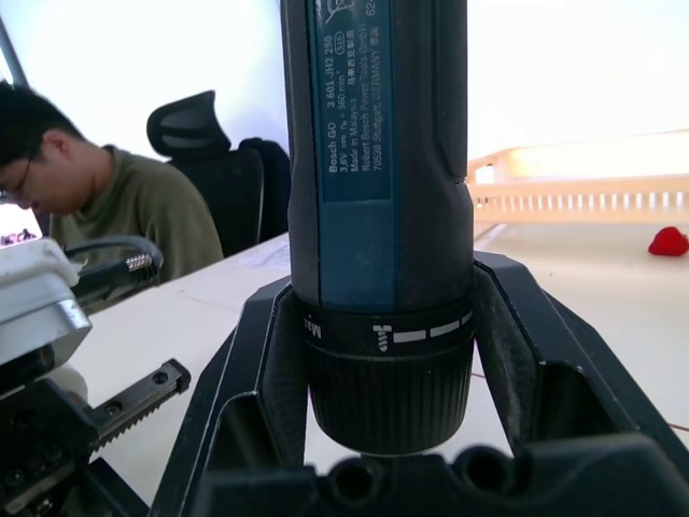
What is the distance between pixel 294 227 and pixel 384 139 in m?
0.025

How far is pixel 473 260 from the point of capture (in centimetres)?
8.3

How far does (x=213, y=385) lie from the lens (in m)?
0.064

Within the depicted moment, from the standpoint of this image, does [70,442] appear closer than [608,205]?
Yes

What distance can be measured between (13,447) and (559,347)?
0.432 ft

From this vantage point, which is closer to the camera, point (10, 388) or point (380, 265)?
point (380, 265)

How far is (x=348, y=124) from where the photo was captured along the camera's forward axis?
7.0cm

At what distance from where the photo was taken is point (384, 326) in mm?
76

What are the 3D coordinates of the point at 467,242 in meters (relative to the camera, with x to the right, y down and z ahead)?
(0.023, -0.003, 0.079)

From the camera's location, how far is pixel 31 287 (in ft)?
0.292

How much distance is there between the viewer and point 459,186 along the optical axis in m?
0.075

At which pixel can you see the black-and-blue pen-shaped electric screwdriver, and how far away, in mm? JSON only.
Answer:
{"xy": [377, 214], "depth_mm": 72}

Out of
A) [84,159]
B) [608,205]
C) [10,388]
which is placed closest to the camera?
[10,388]

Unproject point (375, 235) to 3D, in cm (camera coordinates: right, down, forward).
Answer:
(0.5, -0.4, 7.3)

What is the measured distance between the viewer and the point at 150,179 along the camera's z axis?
92.1 centimetres

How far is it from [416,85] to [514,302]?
1.54 inches

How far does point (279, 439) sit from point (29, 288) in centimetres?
6.7

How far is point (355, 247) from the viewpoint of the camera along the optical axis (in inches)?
2.93
